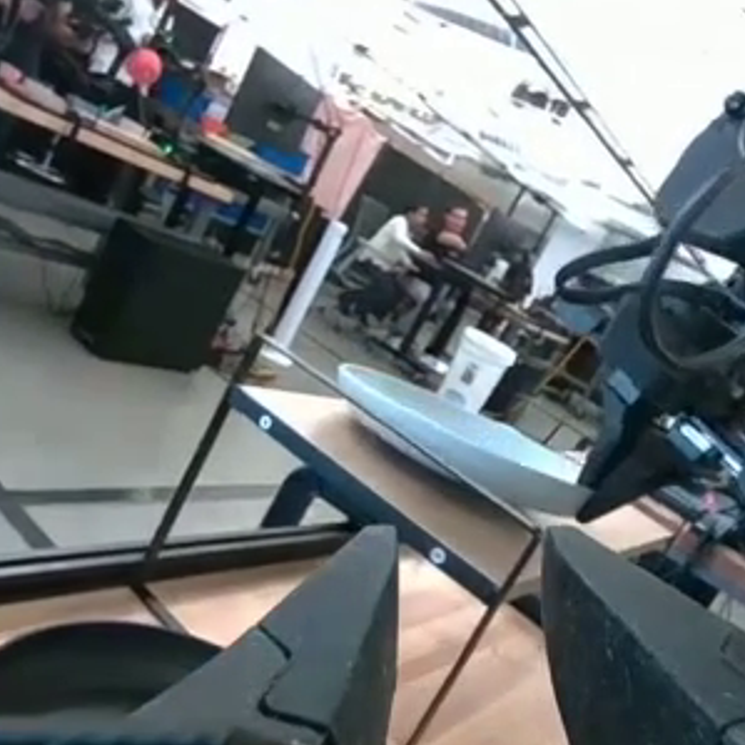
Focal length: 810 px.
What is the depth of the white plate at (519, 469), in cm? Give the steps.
Actual size ≈ 14.7 cm
Edges: (344, 393), (584, 497)
Apparent size = √((584 − 344)² + (497 − 393)²) = 262 px
Distance = focal length × actual size / apparent size = 810 × 14.7 / 262 = 45.4 cm
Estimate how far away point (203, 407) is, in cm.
365.6
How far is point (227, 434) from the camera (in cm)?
347.2
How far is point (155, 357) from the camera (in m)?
3.759
